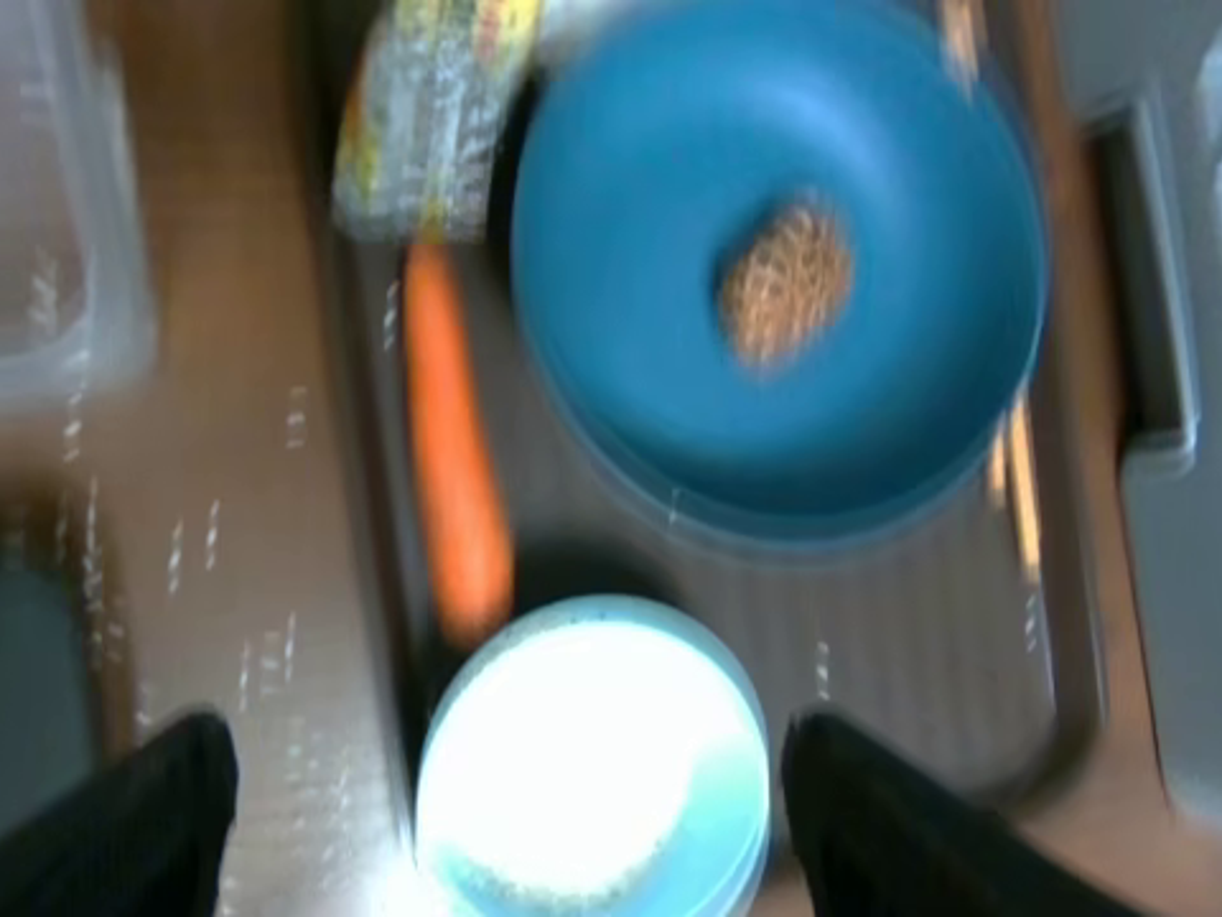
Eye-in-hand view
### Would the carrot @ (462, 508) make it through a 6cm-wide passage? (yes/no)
Yes.

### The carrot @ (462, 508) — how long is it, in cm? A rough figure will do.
From one end to the other, the carrot @ (462, 508) is roughly 14cm.

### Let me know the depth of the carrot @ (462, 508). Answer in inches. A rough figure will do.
The distance between the lens and the carrot @ (462, 508) is 11in.

